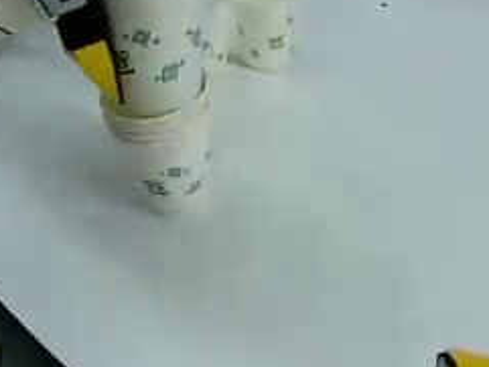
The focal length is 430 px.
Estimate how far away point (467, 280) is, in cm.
24.9
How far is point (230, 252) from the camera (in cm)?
29.5
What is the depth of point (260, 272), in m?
0.279
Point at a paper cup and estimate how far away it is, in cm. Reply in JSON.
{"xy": [157, 15], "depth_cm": 22.0}
